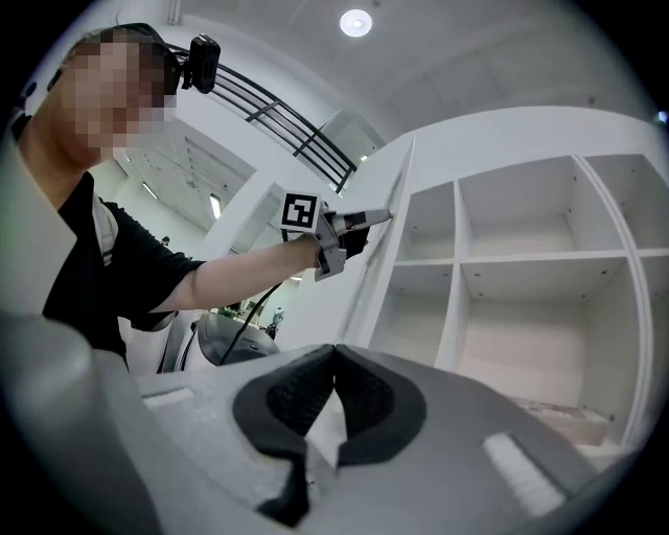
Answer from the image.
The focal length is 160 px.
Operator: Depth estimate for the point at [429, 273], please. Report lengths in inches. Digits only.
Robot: 15.4
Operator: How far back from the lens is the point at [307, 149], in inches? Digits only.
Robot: 79.7
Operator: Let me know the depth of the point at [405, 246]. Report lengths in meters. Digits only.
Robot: 0.688
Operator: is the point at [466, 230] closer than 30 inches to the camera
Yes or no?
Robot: yes
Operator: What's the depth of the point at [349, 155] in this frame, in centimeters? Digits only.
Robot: 401.9
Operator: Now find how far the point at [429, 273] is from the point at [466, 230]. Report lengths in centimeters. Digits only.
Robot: 19.8
